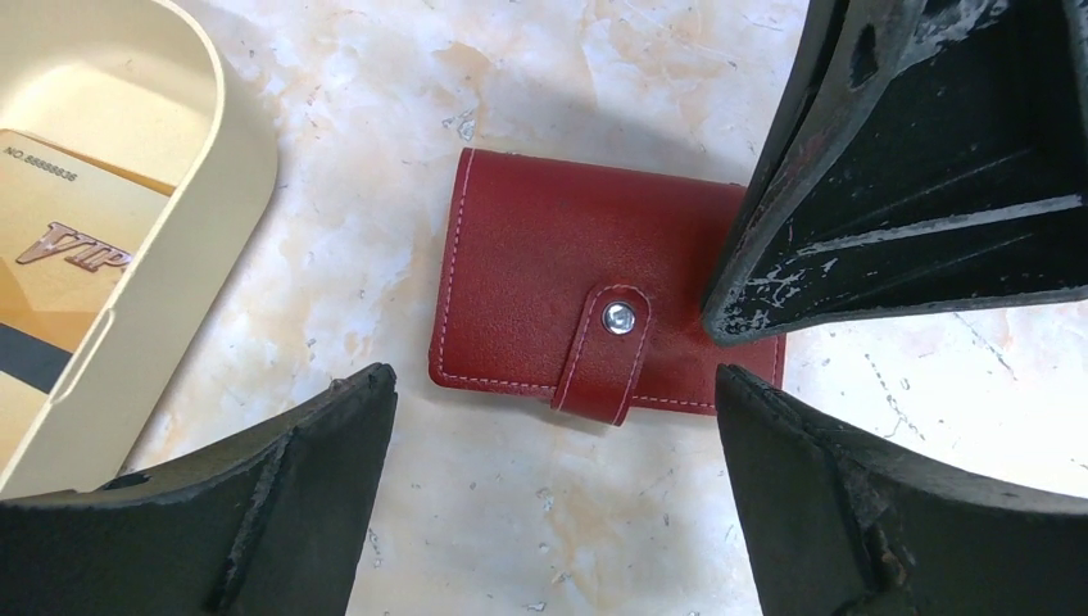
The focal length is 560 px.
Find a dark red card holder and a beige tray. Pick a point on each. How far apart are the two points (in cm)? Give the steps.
Dark red card holder: at (583, 243), depth ~ 16.4 cm
Beige tray: at (122, 90), depth ~ 18.9 cm
Difference across the image ~ 16.8 cm
Depth difference = 18.9 - 16.4 = 2.5 cm
Total distance = sqrt(difference across the image**2 + depth difference**2) = sqrt(16.8**2 + 2.5**2) = 17.0 cm
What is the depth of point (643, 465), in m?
0.174
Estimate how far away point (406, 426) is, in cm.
17.4
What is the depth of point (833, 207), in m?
0.114
